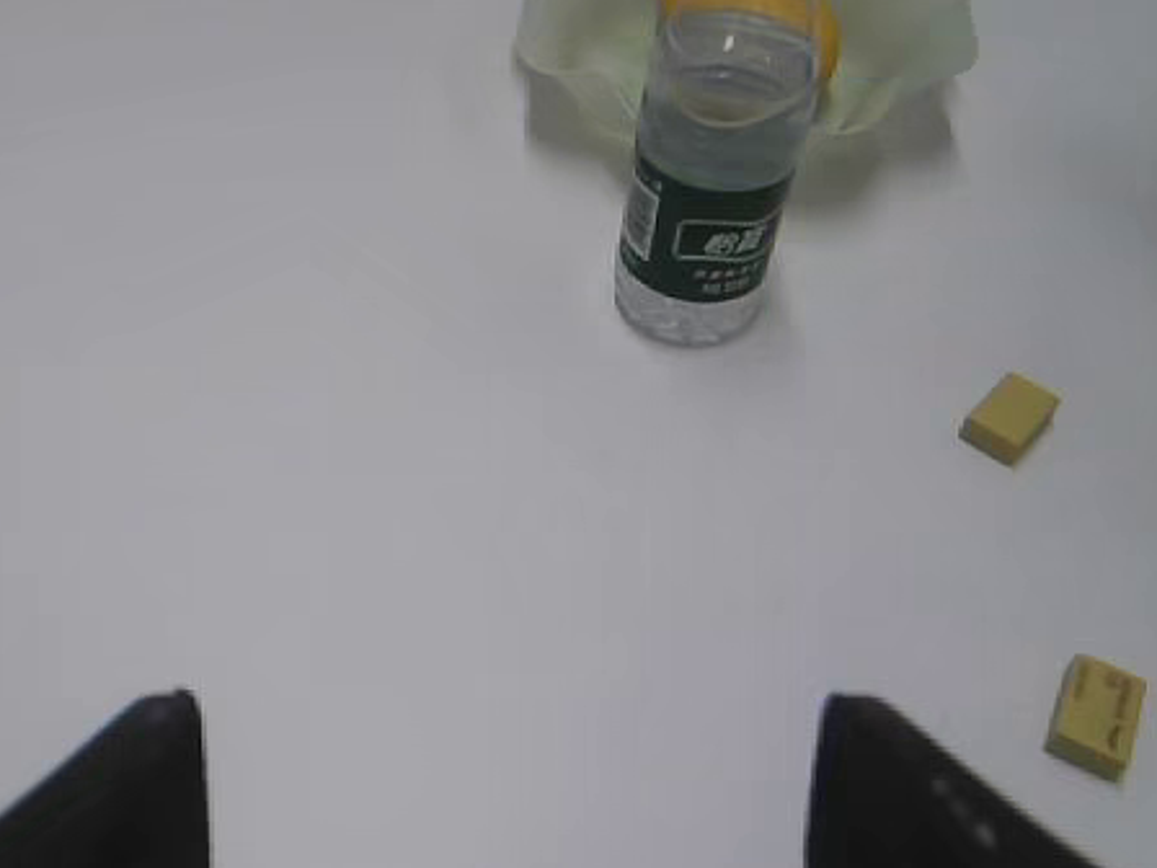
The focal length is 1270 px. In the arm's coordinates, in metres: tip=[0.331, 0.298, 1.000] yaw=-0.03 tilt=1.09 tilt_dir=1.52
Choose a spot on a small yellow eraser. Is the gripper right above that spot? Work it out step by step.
Small yellow eraser: at (1098, 711)
Where the gripper would land: below the picture
Error right in the picture ≈ 0.194 m
Error up in the picture ≈ 0.139 m
Picture right, in the arm's axes = (cos(yaw), sin(yaw)) = (cos(-0.03), sin(-0.03)) = (1.000, -0.030)
Picture up, in the arm's axes = (-sin(yaw), cos(yaw)) = (0.030, 1.000)
Move = error right × picture right + error up × picture up = 0.194 × (1.000, -0.030) + 0.139 × (0.030, 1.000) = (0.198, 0.133) m
New position = tip + move = (0.331, 0.298) + (0.198, 0.133) = (0.529, 0.431) m
Length of the move = √(0.198² + 0.133²) = 0.239 m
Lined up (within 0.02 m)? 0.239 ≥ 0.02, so no
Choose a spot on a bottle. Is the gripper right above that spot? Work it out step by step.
Bottle: at (729, 96)
Where the gripper would land: below the picture
Error right in the picture ≈ 0.086 m
Error up in the picture ≈ 0.310 m
Picture right, in the arm's axes = (cos(yaw), sin(yaw)) = (cos(-0.03), sin(-0.03)) = (1.000, -0.030)
Picture up, in the arm's axes = (-sin(yaw), cos(yaw)) = (0.030, 1.000)
Move = error right × picture right + error up × picture up = 0.086 × (1.000, -0.030) + 0.310 × (0.030, 1.000) = (0.095, 0.307) m
New position = tip + move = (0.331, 0.298) + (0.095, 0.307) = (0.426, 0.605) m
Length of the move = √(0.095² + 0.307²) = 0.321 m
Lined up (within 0.02 m)? 0.321 ≥ 0.02, so no
